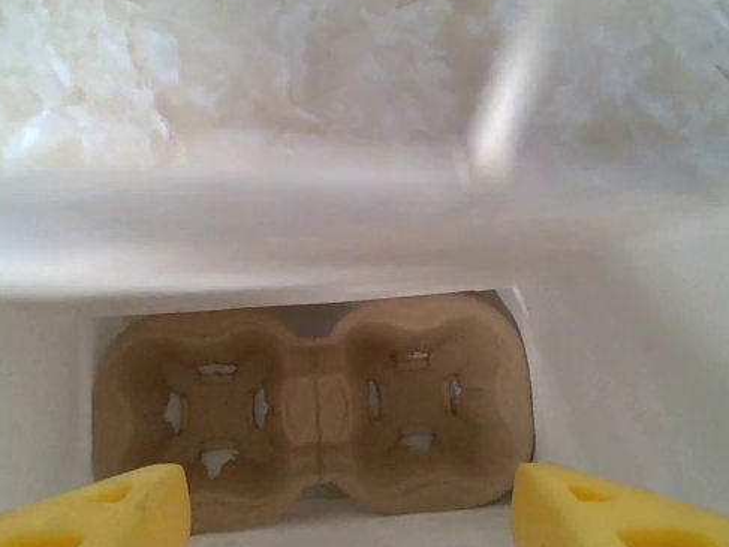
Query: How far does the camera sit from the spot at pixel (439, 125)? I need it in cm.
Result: Approx. 36.1 cm.
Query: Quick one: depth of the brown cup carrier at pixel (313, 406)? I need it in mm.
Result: Approx. 300 mm.
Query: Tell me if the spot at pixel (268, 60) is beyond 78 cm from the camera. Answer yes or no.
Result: No.
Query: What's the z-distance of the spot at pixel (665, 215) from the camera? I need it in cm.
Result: Approx. 36.4 cm.
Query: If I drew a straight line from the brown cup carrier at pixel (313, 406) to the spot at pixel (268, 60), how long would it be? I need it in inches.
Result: Approx. 8.2 in.
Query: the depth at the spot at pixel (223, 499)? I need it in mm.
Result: Approx. 283 mm.
